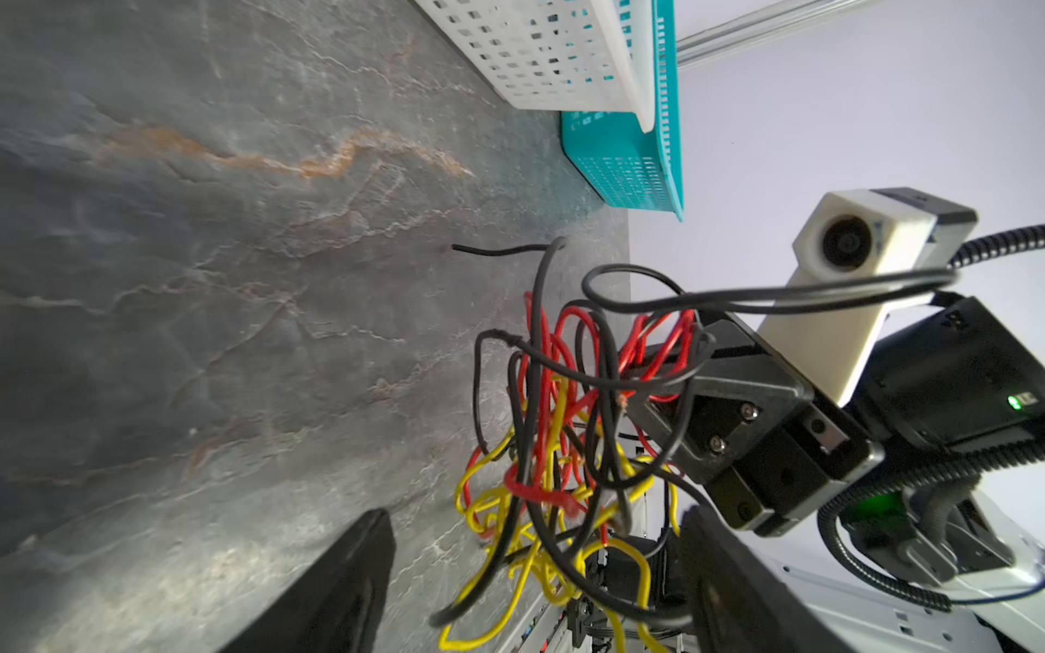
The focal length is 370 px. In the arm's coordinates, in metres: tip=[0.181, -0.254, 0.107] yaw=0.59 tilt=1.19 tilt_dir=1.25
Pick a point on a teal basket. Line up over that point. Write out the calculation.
Teal basket: pixel (629, 161)
Where the gripper would land: (293, 487)
Offset right in the image ≈ 0.272 m
Offset up in the image ≈ 0.240 m
Image right, in the arm's axes = (cos(yaw), sin(yaw)) = (cos(0.59), sin(0.59)) = (0.831, 0.556)
Image up, in the arm's axes = (-sin(yaw), cos(yaw)) = (-0.556, 0.831)
Move = offset right × image right + offset up × image up = 0.272 × (0.831, 0.556) + 0.240 × (-0.556, 0.831) = (0.093, 0.351) m
Goal = tip + move = (0.181, -0.254) + (0.093, 0.351) = (0.274, 0.097) m
Distance to move = √(0.093² + 0.351²) = 0.363 m
Lined up before moving (within 0.02 m)? 0.363 ≥ 0.02, so no
